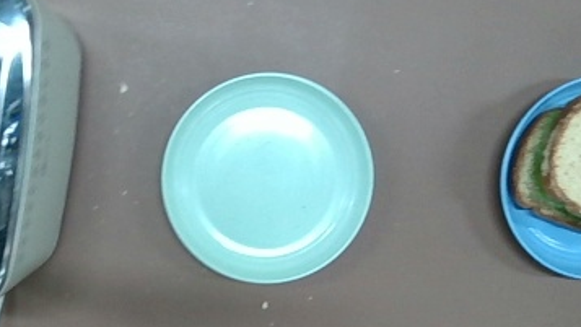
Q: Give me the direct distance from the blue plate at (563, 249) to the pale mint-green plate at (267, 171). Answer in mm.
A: 306 mm.
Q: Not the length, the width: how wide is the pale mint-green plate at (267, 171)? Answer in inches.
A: 7.9 in.
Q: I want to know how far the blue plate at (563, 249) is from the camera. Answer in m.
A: 0.622 m.
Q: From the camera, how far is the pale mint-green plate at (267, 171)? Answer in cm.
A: 60.8 cm.
